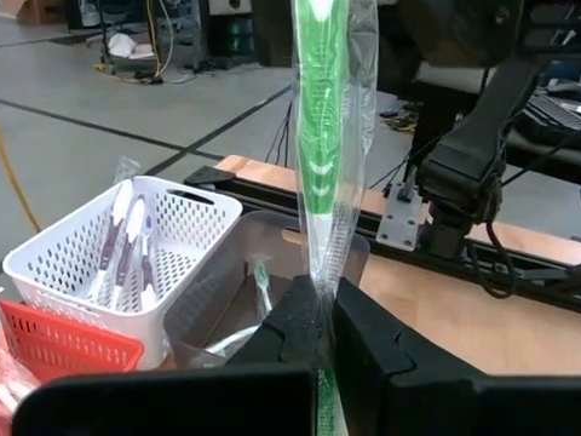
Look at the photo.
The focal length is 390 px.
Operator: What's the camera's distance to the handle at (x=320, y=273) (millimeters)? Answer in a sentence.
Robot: The handle at (x=320, y=273) appears at a camera distance of 96 millimeters.
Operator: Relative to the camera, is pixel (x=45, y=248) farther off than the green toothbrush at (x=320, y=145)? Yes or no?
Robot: Yes
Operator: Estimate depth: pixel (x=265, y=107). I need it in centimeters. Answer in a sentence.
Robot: Pixel (x=265, y=107) sits 359.0 centimeters from the camera.
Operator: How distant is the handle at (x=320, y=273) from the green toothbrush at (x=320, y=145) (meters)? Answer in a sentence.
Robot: The distance of the green toothbrush at (x=320, y=145) from the handle at (x=320, y=273) is about 0.031 meters.
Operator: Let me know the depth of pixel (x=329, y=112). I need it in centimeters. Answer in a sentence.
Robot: Pixel (x=329, y=112) sits 9.3 centimeters from the camera.
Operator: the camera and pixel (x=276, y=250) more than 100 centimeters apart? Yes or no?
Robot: No
